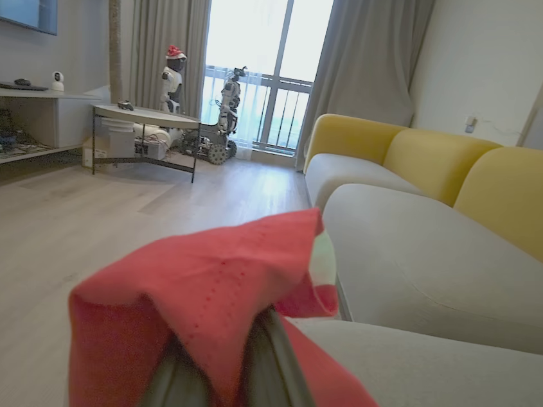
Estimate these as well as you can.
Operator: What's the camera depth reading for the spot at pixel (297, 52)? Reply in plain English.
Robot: Its depth is about 3.75 meters.
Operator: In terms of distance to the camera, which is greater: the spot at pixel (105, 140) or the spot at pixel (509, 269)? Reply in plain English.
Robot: The spot at pixel (105, 140) is the farther one.
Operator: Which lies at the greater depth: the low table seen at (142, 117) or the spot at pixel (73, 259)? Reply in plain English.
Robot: the low table seen at (142, 117)
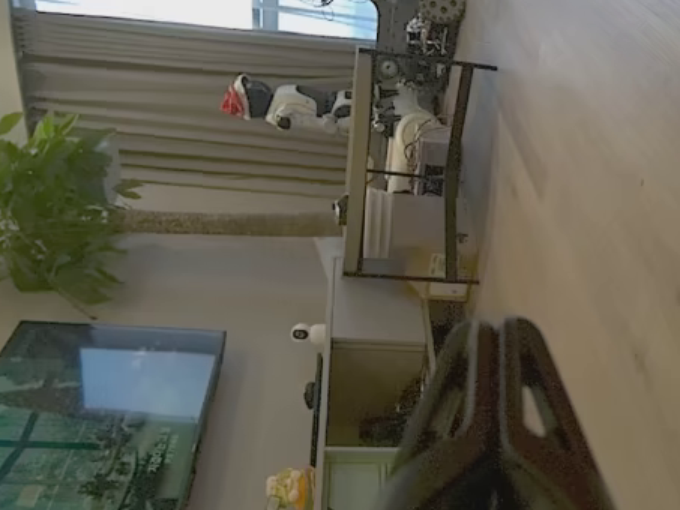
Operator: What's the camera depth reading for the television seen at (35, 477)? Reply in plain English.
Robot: Its depth is about 2.67 meters.
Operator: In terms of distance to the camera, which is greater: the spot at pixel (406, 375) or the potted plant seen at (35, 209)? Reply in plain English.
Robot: The potted plant seen at (35, 209) is the farther one.
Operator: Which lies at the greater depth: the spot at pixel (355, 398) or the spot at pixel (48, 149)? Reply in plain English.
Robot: the spot at pixel (48, 149)
